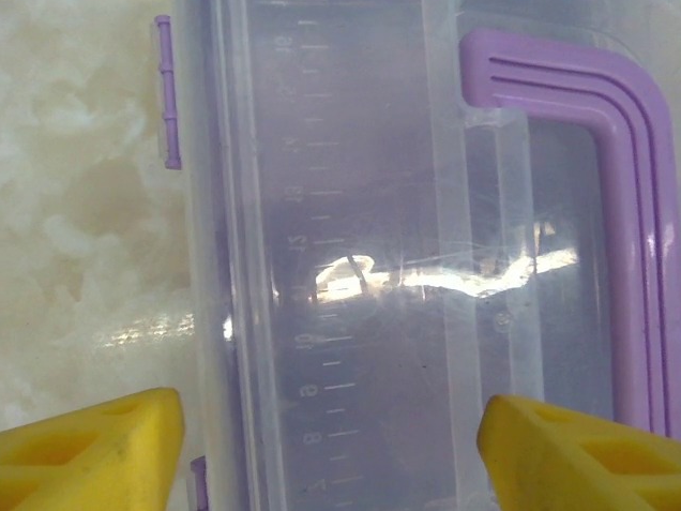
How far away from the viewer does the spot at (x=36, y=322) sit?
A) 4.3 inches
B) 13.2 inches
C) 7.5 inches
C) 7.5 inches

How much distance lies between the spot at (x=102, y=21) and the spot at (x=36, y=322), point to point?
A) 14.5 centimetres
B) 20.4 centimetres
A) 14.5 centimetres

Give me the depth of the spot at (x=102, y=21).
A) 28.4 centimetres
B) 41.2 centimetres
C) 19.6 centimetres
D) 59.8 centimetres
C) 19.6 centimetres

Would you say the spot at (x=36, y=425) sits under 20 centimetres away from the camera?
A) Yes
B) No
A) Yes

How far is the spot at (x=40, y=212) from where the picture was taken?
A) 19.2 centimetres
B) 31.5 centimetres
A) 19.2 centimetres

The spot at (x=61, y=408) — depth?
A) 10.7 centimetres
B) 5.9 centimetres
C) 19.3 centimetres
C) 19.3 centimetres

